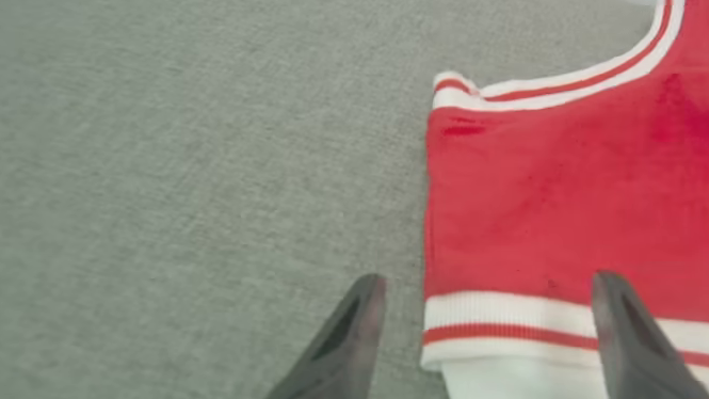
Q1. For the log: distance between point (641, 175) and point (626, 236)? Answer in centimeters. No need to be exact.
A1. 2 centimeters.

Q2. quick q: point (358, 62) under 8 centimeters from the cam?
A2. No.

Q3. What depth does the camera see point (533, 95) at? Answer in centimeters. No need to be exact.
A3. 17 centimeters.

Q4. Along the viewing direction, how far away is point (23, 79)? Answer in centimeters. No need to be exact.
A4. 19 centimeters.

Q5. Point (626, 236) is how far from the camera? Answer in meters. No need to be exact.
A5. 0.13 meters.

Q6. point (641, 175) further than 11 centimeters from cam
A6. Yes.

